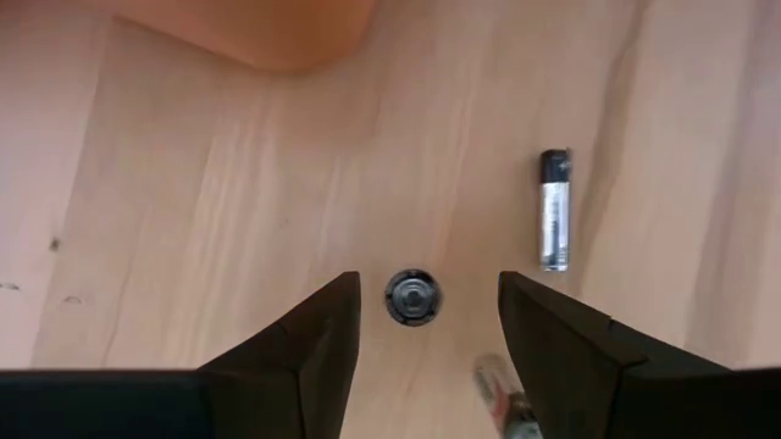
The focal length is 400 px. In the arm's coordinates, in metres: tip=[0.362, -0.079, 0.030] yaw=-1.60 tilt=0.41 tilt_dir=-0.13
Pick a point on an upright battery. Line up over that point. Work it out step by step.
Upright battery: at (413, 296)
Going straight down, the gripper lands at: (430, 292)
Gap right in the image: about -0.006 m
Gap up in the image: about 0.000 m
Image right, in the arm's axes = (cos(yaw), sin(yaw)) = (cos(-1.60), sin(-1.60)) = (-0.029, -1.000)
Image up, in the arm's axes = (-sin(yaw), cos(yaw)) = (1.000, -0.029)
Move = gap right * image right + gap up * image up = -0.006 * (-0.029, -1.000) + 0.000 * (1.000, -0.029) = (0.000, 0.006) m
New position = tip + move = (0.362, -0.079) + (0.000, 0.006) = (0.362, -0.073) m
Distance to move = sqrt(0.000^2 + 0.006^2) = 0.006 m
Lined up before moving (within 0.02 m)? 0.006 < 0.02, so yes
